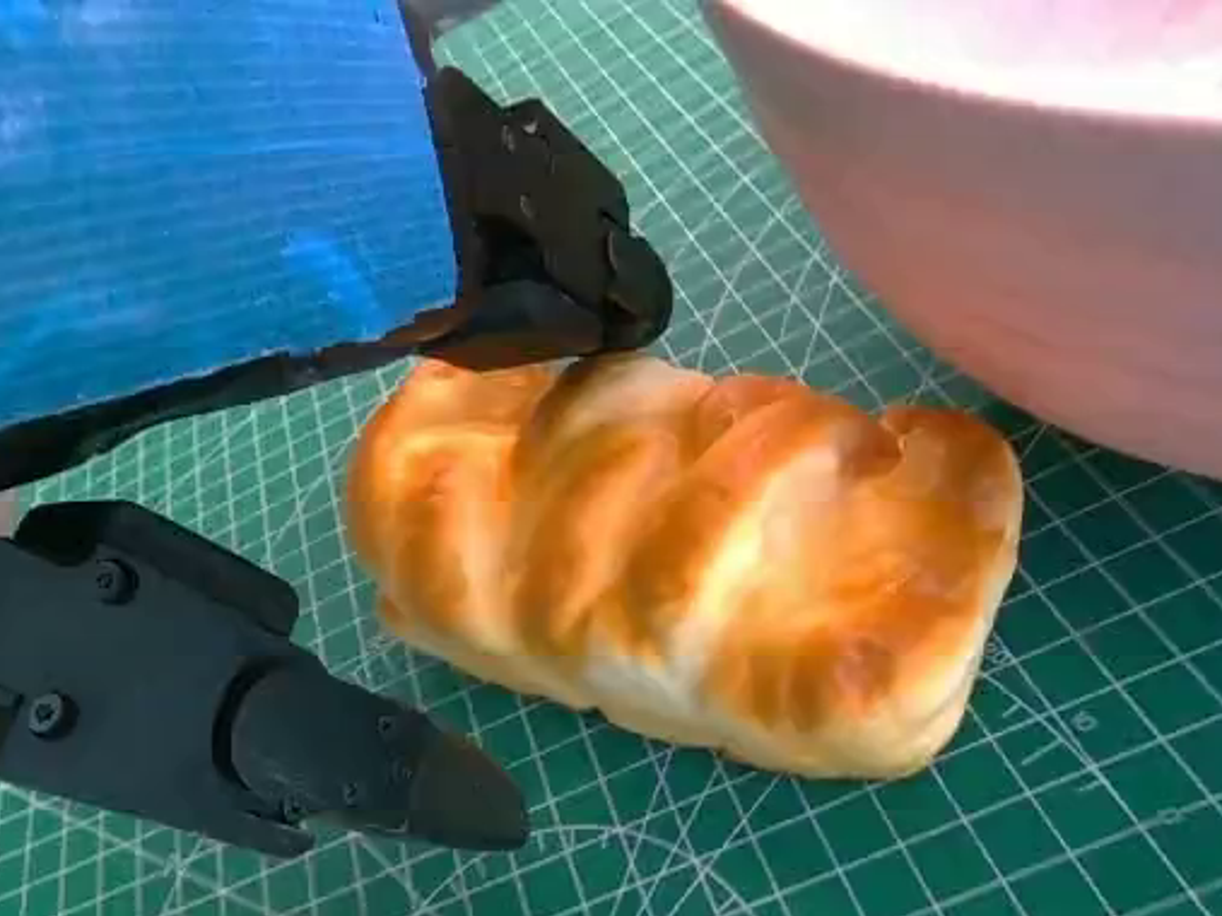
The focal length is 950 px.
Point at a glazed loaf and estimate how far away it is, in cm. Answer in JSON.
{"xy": [688, 555], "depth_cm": 13.8}
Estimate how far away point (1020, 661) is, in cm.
14.5
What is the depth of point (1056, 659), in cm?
14.3
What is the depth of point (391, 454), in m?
0.17
